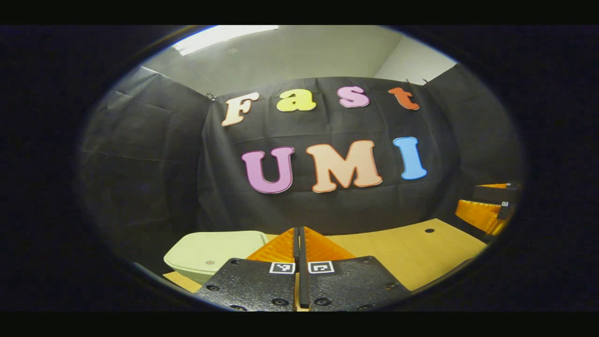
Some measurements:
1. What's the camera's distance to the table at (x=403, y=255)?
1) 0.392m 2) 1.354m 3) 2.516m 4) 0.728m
1
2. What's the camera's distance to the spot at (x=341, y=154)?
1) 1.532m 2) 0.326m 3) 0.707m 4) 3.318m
3
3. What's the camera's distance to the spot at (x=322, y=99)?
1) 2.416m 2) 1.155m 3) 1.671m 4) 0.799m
4
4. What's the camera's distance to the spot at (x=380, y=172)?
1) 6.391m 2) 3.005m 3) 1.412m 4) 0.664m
4
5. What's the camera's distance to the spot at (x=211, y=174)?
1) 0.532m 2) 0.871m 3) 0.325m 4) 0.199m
2
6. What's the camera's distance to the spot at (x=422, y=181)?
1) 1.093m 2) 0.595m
2
